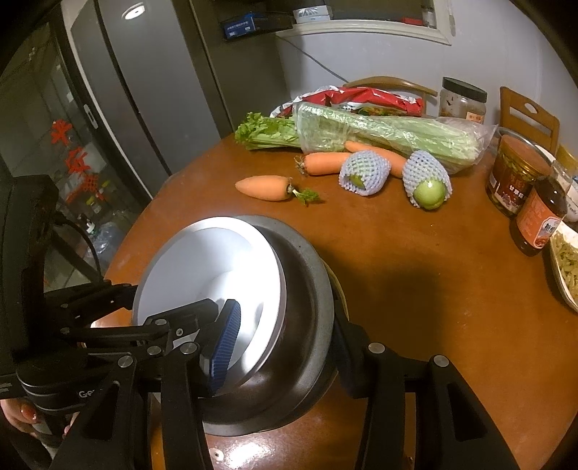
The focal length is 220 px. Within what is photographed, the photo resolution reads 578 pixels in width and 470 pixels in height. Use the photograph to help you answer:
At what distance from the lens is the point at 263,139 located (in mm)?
336

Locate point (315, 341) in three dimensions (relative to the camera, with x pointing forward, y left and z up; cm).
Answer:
(9.5, -1.4, -4.3)

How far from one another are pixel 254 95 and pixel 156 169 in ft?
2.327

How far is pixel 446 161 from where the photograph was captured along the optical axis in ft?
0.737

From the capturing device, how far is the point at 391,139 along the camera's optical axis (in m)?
0.238

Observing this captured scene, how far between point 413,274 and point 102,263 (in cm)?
147.7

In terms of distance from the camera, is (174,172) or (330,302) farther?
(174,172)

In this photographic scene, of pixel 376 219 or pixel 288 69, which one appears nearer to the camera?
pixel 376 219

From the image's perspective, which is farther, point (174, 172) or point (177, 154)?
point (174, 172)

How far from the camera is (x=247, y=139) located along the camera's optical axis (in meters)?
0.346

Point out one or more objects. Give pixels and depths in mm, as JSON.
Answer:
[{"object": "grey refrigerator", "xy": [145, 90], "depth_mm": 631}]

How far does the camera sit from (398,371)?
6.2 centimetres

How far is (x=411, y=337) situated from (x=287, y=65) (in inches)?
52.97

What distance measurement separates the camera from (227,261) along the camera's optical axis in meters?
0.156

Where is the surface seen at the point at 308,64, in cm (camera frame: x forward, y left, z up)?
(90.6, -12.6, 99.3)

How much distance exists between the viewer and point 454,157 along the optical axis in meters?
0.213

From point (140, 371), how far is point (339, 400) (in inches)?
5.60

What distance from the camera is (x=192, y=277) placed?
6.13 inches
